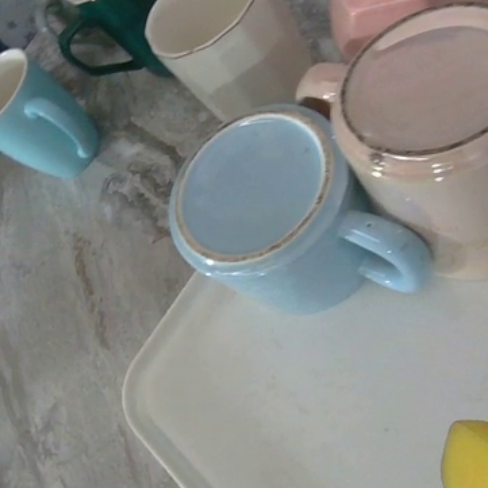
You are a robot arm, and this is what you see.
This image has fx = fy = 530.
Would the test x < width / 2 evaluate to true for the handle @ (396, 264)?
[1] no [2] yes
[1] no
If the camera had to face away from the handle, which way would it rotate, left or right?
[1] left [2] right
[1] left
For a person standing where the camera is and facing the same way, which hand, left or right, is farther from the cream mug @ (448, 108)?
[1] right [2] left
[2] left
